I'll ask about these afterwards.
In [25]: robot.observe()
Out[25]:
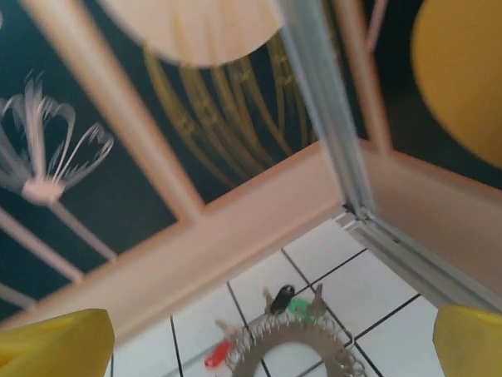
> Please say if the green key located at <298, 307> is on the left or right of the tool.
right
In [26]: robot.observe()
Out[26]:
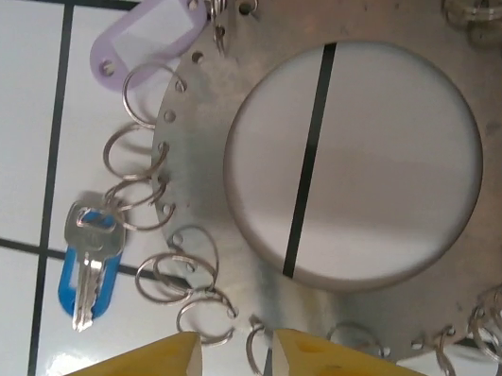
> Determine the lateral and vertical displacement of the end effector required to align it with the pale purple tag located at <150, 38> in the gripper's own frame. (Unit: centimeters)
3 left, 7 up
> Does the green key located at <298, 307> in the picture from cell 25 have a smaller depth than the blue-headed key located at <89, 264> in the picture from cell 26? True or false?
False.
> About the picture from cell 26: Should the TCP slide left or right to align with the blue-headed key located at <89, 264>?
left
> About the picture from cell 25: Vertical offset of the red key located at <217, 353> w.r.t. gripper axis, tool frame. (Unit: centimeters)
28 down
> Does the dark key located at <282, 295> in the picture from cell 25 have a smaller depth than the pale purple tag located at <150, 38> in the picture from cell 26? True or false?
False.
